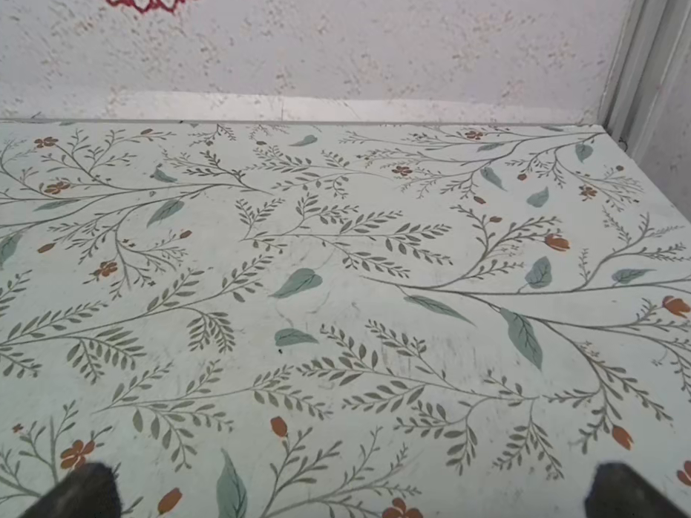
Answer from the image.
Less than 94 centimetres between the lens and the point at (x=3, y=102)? Yes.
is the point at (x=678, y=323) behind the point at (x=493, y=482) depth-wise Yes.
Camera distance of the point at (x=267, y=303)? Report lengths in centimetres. Approximately 28.9 centimetres.
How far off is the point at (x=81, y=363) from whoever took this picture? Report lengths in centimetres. Approximately 25.8 centimetres.
